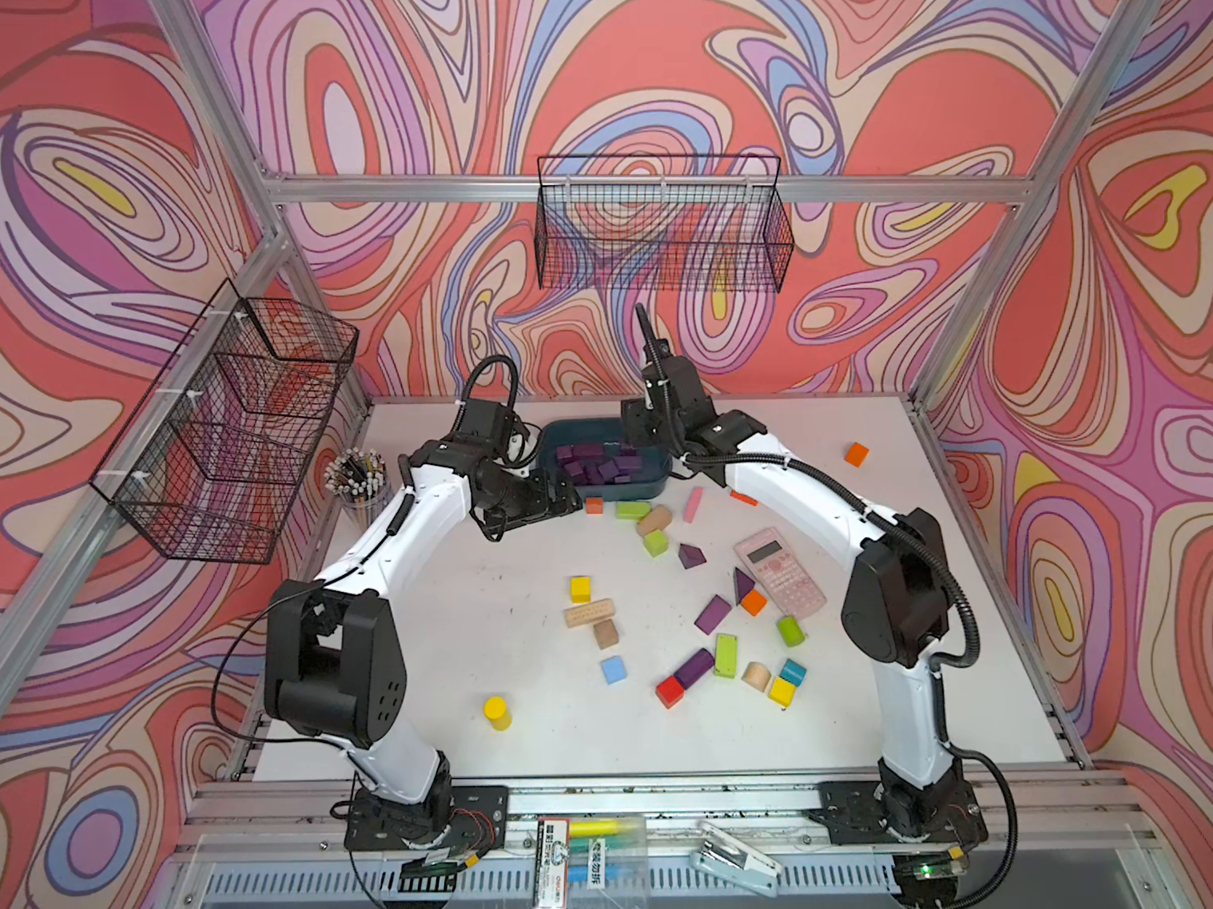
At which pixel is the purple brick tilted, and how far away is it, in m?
(595, 474), 1.073 m
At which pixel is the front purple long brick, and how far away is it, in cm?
(701, 660), 86.1 cm
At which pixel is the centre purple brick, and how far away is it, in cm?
(717, 610), 92.6 cm
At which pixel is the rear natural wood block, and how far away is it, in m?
(659, 518), 1.024 m
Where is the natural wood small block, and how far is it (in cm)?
(606, 634), 88.4 cm
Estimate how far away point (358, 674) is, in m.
0.451
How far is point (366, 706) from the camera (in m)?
0.453
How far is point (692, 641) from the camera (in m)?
0.906
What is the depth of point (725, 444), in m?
0.647
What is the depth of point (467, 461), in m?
0.624
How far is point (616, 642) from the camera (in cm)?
89.6
